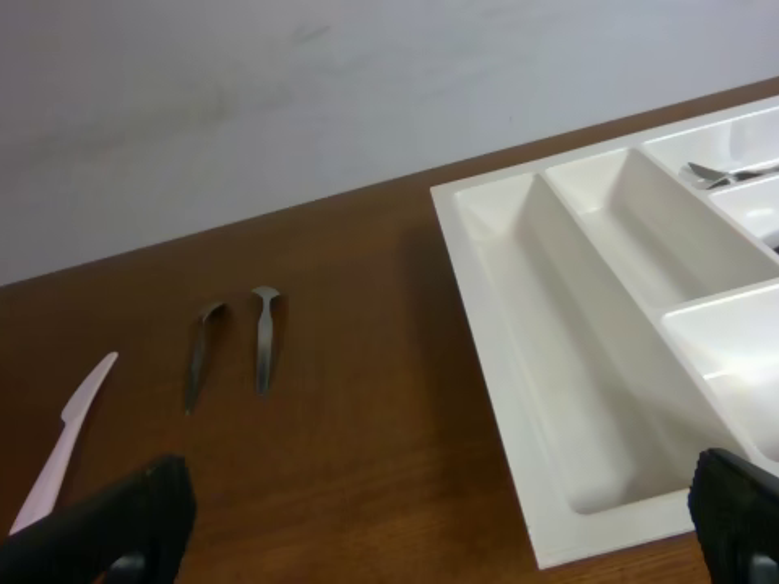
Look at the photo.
> When the thin metal utensil at x=215, y=307 and the pale pink knife at x=43, y=495 are slid together sideways, which edge of the thin metal utensil at x=215, y=307 makes contact, right or left?
Left.
> In a 180-degree rotated copy of this photo, is the gripper to the left of the thin metal utensil at x=215, y=307?
Yes.
> Should a centred tool travel away from or towards the left side of the frame to grab the pale pink knife at x=43, y=495?
Towards.
